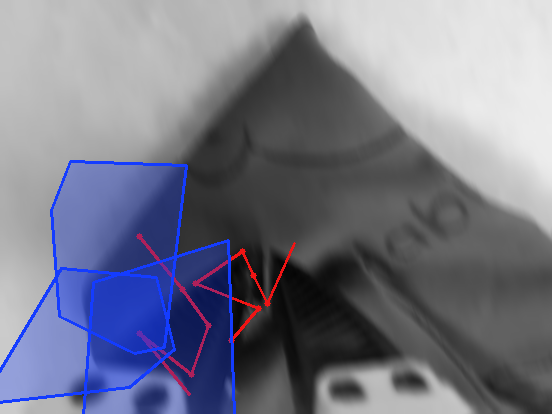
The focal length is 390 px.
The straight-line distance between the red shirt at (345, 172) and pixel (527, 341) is 9.9 centimeters.
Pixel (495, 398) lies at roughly 15.6 centimeters from the camera.
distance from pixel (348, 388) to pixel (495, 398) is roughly 11.7 centimeters
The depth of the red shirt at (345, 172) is 14.7 centimeters.
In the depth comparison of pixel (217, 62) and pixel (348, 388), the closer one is pixel (348, 388).
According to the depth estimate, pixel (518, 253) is 15.2 centimeters from the camera.
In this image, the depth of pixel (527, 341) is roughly 15.5 centimeters.
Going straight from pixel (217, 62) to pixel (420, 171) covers 8.7 centimeters.
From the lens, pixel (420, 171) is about 14.8 centimeters away.
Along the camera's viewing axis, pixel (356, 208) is 14.7 centimeters out.
